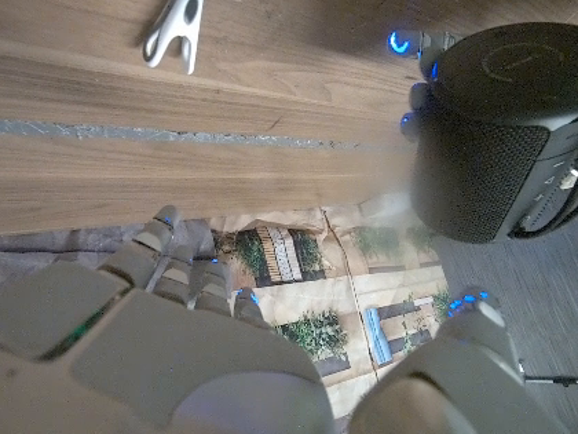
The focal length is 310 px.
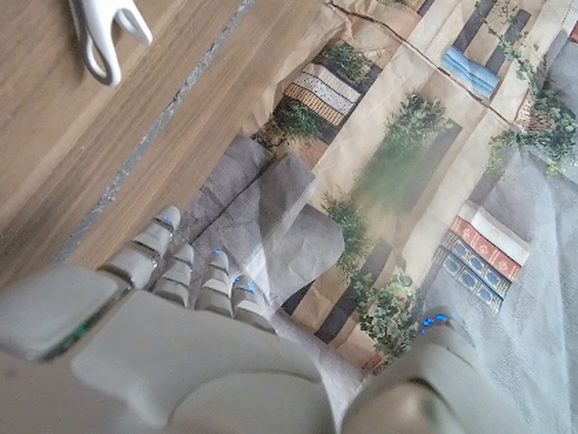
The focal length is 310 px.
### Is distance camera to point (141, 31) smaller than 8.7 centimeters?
No.

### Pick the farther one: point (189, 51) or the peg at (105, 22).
Point (189, 51).

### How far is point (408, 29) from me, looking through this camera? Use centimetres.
68.9 centimeters.

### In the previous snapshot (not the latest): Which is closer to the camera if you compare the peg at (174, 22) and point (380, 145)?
The peg at (174, 22).

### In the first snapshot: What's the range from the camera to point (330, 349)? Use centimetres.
66.7 centimeters.

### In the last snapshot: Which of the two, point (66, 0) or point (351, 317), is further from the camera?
Point (351, 317).

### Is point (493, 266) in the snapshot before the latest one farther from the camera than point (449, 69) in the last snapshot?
Yes.

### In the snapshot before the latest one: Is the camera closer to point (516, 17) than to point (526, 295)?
Yes.

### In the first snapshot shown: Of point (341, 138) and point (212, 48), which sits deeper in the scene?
Point (341, 138).

